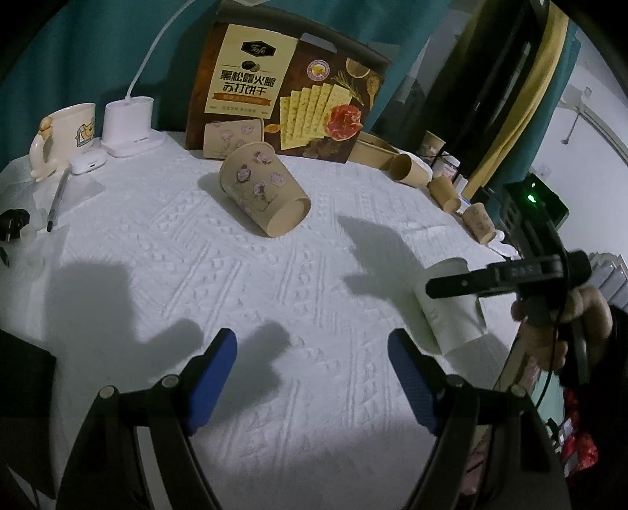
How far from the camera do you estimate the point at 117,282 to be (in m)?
0.147

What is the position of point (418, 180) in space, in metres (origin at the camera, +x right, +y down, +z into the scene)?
(0.268, -0.218, 0.531)

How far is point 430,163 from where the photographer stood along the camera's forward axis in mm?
681

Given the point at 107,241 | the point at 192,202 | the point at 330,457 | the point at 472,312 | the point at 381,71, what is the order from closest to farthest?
the point at 330,457, the point at 107,241, the point at 472,312, the point at 192,202, the point at 381,71

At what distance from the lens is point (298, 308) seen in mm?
201

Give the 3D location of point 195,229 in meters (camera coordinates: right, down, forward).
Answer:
(-0.114, -0.038, 0.216)

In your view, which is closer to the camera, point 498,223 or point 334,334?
point 334,334

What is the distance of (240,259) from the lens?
0.214 metres

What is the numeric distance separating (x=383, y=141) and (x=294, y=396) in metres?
0.669

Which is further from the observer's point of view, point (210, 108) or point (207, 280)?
point (210, 108)

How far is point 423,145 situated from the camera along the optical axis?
0.653 metres

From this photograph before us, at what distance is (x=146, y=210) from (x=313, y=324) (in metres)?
0.206

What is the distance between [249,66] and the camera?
0.258 meters

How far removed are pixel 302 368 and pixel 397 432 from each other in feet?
0.309

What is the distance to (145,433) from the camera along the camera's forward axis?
9.2 cm

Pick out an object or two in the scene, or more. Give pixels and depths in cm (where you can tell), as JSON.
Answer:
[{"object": "cracker box", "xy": [287, 90], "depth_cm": 31.6}, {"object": "brown flowered paper cup", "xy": [263, 196], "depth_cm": 21.5}, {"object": "mug", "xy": [63, 133]}]

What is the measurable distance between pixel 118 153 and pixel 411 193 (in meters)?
0.601

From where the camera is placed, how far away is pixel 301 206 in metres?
0.238
